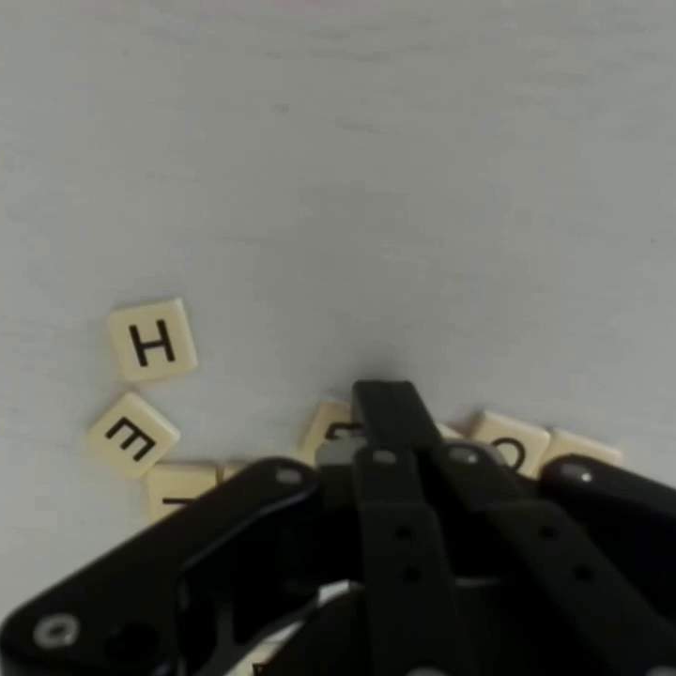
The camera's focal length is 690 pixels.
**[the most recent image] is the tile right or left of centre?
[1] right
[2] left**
2

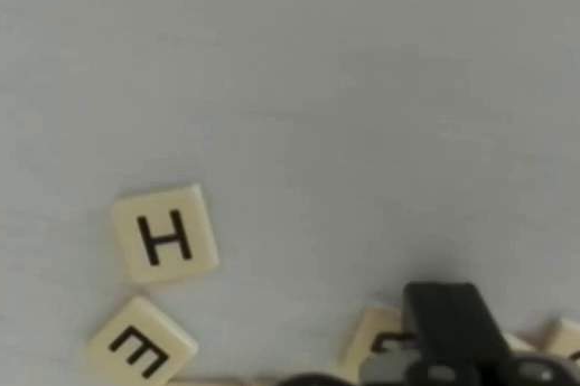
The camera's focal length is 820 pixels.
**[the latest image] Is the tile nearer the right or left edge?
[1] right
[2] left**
2

